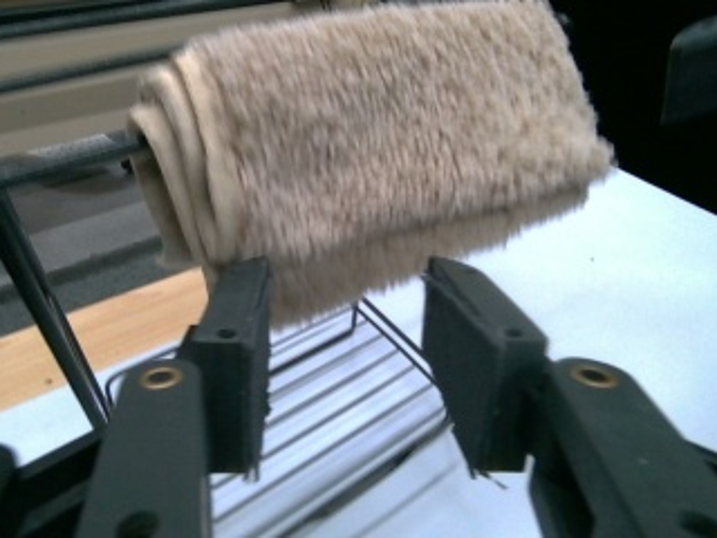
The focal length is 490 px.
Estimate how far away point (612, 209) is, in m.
0.562
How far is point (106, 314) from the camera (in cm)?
44.2
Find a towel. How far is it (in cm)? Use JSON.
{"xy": [373, 146], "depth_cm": 11.9}
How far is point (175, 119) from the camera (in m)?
0.107
